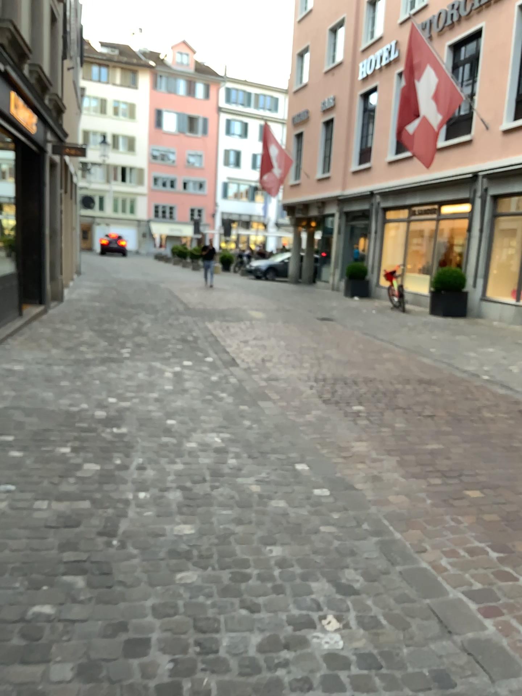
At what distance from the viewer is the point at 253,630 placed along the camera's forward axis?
2057 mm

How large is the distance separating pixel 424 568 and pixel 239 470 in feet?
4.43

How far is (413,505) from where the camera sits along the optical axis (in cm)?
320

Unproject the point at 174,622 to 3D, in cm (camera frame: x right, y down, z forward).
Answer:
(-30, 100, 207)

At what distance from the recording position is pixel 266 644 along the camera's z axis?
6.54 feet

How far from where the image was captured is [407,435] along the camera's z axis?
4.46 meters

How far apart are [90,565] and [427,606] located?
4.47 ft

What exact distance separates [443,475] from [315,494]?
0.89 metres

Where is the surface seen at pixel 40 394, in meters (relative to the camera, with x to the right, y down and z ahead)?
(-1.83, 0.45, 4.88)

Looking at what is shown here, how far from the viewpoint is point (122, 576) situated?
2.34m

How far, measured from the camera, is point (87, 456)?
3621 mm

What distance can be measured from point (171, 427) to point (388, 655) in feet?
8.57

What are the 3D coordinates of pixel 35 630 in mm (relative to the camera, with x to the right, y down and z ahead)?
(-758, 980, 1975)

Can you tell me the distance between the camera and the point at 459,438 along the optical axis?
14.5 ft

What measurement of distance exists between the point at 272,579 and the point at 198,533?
0.50 metres

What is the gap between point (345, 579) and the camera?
2441 millimetres

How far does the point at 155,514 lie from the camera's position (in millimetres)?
2916
